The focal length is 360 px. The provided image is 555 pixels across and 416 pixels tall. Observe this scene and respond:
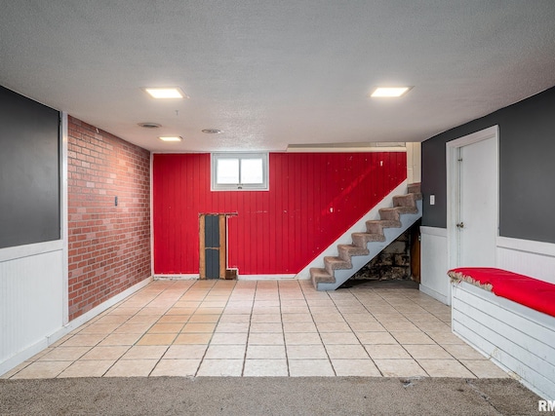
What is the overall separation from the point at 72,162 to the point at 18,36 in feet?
7.07

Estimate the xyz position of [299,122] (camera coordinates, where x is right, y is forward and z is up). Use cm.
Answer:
(28, 445, 107)

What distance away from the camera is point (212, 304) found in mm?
5059

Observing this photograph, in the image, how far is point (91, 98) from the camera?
3416 mm

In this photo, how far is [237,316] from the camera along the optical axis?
4.48 meters

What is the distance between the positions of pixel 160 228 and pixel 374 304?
4.13 meters

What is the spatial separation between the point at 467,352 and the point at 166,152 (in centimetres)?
572

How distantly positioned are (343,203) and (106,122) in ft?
14.0

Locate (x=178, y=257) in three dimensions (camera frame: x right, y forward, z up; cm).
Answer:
(-190, 682, -95)

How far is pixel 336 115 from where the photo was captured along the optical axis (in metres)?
4.14

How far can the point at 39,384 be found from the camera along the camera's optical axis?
2726 mm

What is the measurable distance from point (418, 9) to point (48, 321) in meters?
4.11

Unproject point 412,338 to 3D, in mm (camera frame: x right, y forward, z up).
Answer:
(1369, 3656, -1330)

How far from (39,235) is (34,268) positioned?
0.33 meters

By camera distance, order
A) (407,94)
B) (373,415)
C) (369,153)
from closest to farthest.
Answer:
(373,415) → (407,94) → (369,153)

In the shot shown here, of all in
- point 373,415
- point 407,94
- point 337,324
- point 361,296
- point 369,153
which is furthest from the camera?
point 369,153

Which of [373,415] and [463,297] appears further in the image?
[463,297]

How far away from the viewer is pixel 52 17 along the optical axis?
1.95 metres

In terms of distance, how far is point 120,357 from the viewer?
127 inches

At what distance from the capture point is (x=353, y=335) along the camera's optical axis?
3760mm

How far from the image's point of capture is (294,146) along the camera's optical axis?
6.73m

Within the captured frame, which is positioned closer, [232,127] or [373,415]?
[373,415]

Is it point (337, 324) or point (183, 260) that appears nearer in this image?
point (337, 324)
